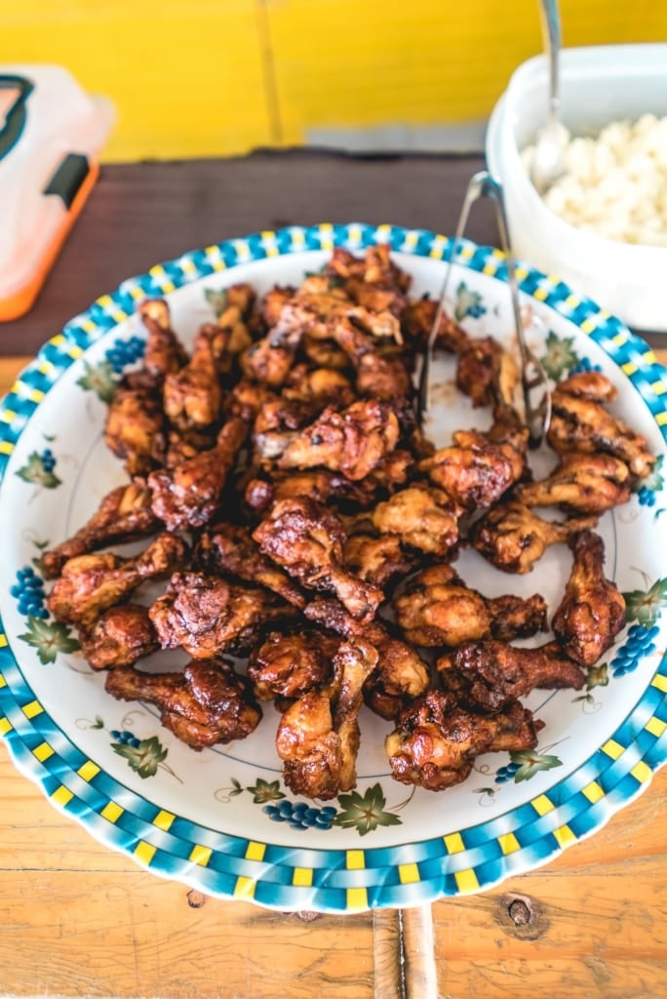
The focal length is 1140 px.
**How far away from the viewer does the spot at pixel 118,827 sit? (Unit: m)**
Somewhere near 0.542 m.

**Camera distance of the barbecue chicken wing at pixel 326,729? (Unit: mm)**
549 mm from the camera.

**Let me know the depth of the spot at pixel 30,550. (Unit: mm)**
648 mm, roughly.

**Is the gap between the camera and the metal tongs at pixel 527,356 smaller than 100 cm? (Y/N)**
Y

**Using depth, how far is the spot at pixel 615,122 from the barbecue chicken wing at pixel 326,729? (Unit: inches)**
About 19.3 in.

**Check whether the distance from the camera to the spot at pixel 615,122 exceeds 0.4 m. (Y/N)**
Y

